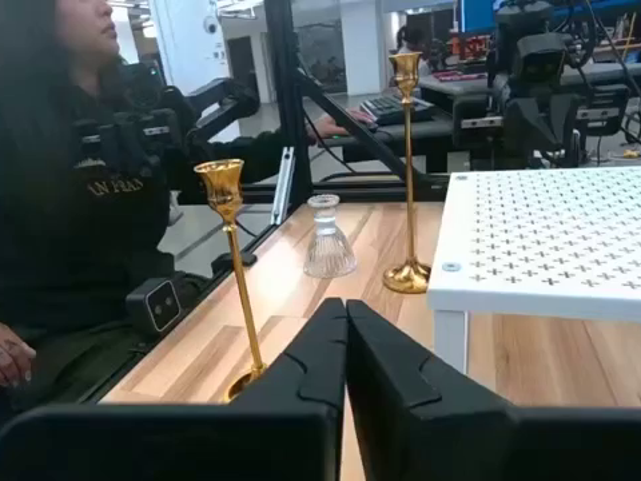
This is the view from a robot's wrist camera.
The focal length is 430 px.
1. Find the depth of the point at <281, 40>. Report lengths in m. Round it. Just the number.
0.70
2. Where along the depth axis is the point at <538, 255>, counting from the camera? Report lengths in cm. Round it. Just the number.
23
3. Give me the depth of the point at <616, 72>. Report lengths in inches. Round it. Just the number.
21
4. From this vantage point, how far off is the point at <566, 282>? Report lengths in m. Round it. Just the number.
0.21
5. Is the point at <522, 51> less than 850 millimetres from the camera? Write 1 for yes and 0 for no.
1
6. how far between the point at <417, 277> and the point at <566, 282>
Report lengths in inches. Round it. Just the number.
11
